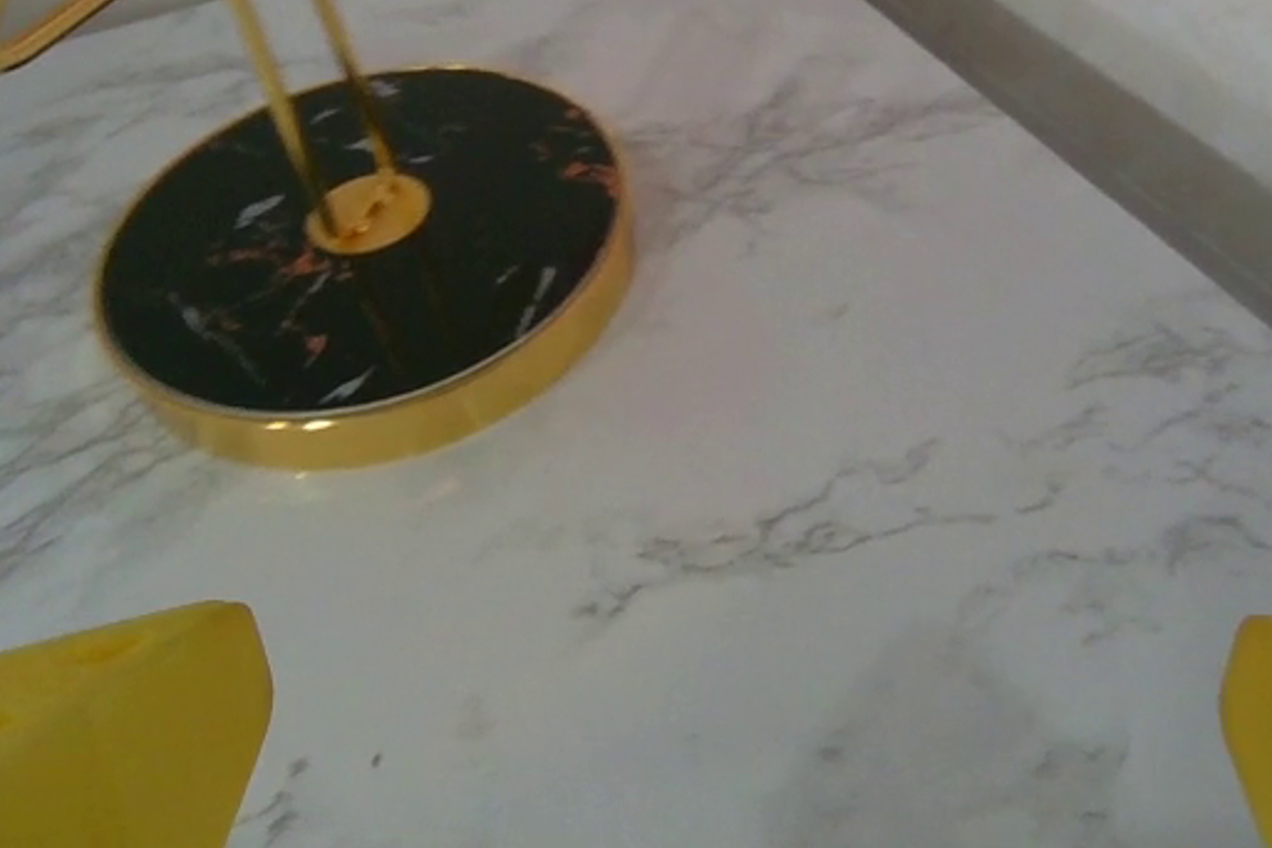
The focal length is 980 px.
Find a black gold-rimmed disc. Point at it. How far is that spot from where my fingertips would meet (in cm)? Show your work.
Where the fingertips would meet: at (747, 662), depth ≈ 9.3 cm
Black gold-rimmed disc: at (286, 353), depth ≈ 25.4 cm
Ahead = object depth - fingertip depth = 25.4 - 9.3 = 16.1 cm
Right of the fingertips ≈ -11.9 cm
Down from the fingertips ≈ -1.8 cm
Distance = √(ahead² + right² + down²) = √(16.1² + (-11.9)² + (-1.8)²) = 20.1 cm
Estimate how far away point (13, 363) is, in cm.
28.2
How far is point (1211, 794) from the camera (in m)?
0.193
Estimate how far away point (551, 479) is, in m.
0.249
